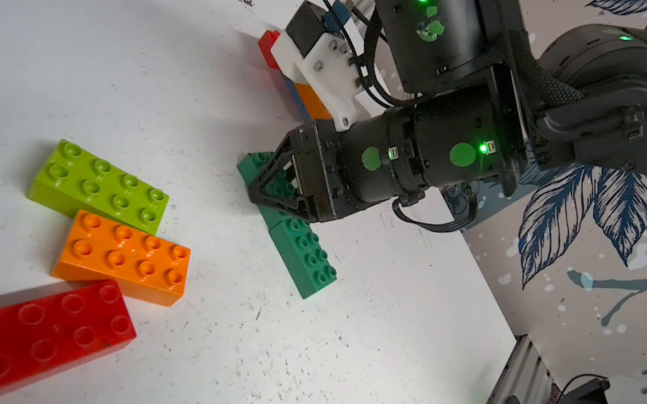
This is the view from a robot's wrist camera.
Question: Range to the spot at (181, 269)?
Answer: approximately 232mm

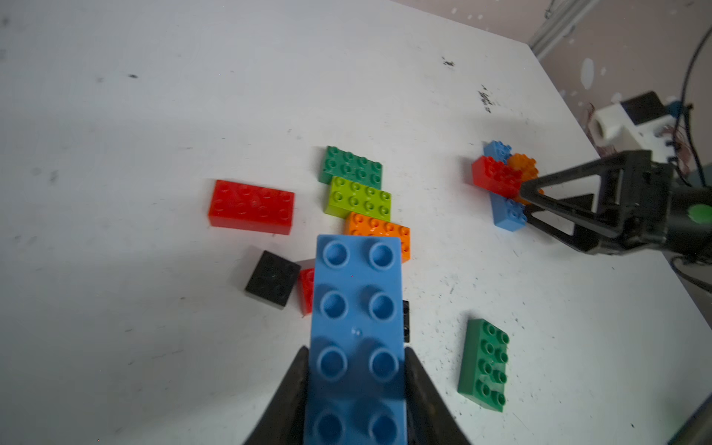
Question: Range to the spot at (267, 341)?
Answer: approximately 187mm

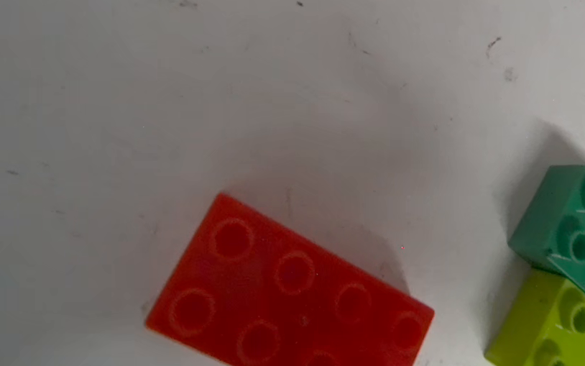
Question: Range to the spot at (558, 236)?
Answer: approximately 133mm

